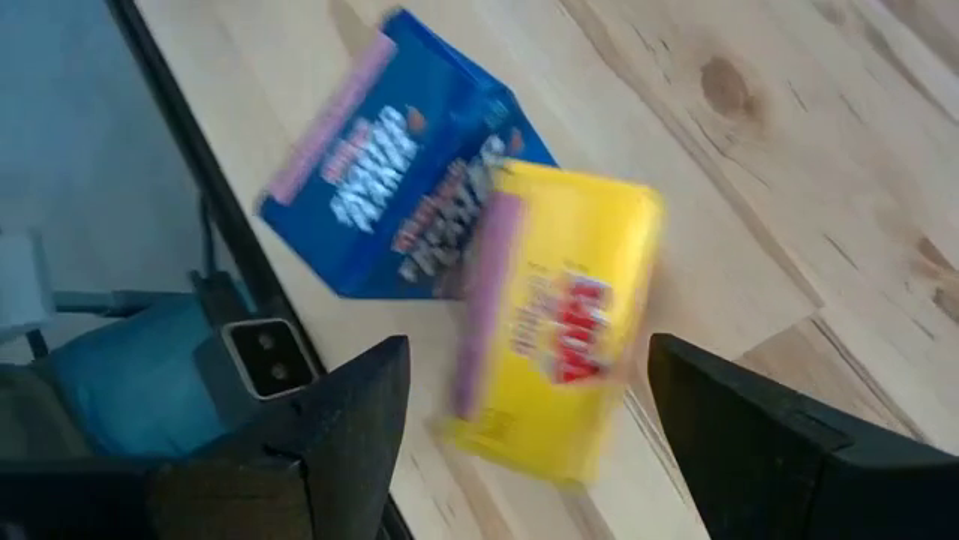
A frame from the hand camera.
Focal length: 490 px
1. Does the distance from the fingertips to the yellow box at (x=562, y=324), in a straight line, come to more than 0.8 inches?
no
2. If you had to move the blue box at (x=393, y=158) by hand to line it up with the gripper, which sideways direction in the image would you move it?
right
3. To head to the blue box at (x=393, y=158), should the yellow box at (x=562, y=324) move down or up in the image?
up
